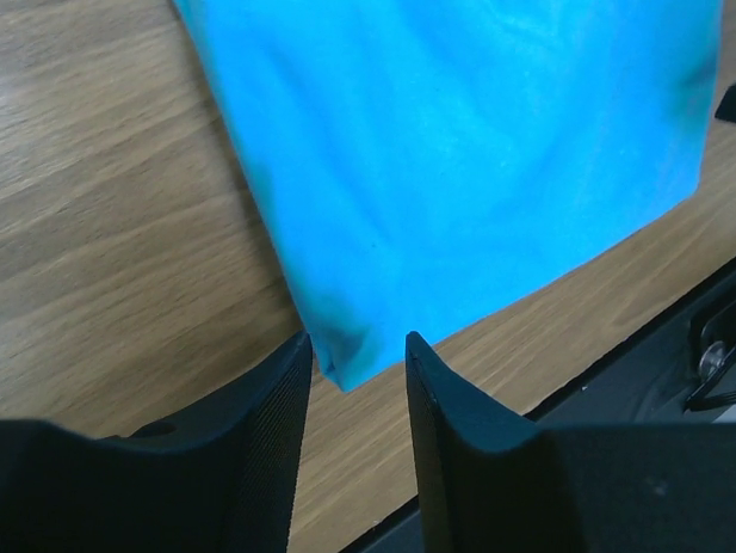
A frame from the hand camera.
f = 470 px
more distant of pixel (668, 96) / pixel (525, 529) ... pixel (668, 96)
closer one (pixel (25, 355), pixel (626, 350)) ... pixel (25, 355)
depth of pixel (599, 232) (cm) ... 20.5
distance from pixel (599, 232) to pixel (668, 96) (cm) ... 6.6
